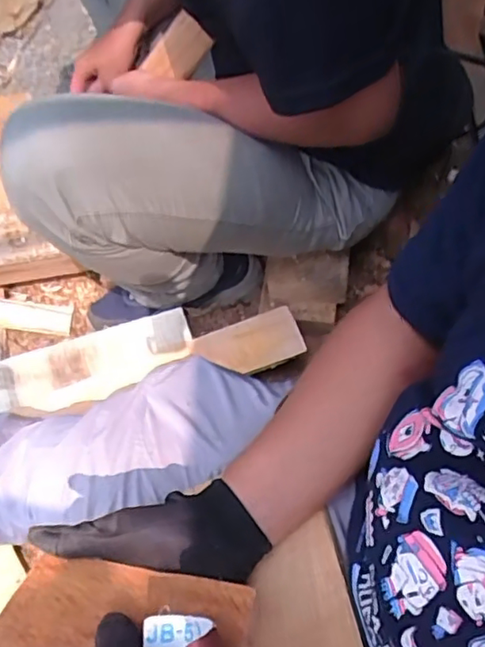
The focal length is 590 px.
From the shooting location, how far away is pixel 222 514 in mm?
445

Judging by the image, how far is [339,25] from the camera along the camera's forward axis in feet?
1.600

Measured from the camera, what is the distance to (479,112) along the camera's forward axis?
101.6 cm

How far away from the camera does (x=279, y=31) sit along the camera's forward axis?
1.536 ft

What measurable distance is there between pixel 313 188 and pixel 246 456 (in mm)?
392

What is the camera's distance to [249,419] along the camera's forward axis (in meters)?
0.567

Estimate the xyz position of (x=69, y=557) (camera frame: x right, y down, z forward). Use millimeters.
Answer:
(-126, 171, 428)

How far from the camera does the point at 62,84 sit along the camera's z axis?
1.338 meters

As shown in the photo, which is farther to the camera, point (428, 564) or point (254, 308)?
point (254, 308)

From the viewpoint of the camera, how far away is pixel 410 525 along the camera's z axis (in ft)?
1.118

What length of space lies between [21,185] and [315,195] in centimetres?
35.7

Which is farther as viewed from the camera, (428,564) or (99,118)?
(99,118)

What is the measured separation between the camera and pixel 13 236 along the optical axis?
0.995 metres

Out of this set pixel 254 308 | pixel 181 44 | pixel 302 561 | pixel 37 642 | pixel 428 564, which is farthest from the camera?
pixel 254 308

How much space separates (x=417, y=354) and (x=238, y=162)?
303mm

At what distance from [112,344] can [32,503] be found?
32.3 centimetres

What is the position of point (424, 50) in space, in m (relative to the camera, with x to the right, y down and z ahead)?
(0.192, -0.287, 0.630)

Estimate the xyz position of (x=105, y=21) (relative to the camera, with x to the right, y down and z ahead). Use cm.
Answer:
(-22.3, -49.0, 98.4)

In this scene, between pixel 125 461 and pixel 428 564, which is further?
pixel 125 461

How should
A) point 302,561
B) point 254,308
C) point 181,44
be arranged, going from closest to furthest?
point 302,561
point 181,44
point 254,308

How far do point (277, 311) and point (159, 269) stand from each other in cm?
23.6

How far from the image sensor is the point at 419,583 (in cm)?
32.4

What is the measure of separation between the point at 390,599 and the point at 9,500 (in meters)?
0.458
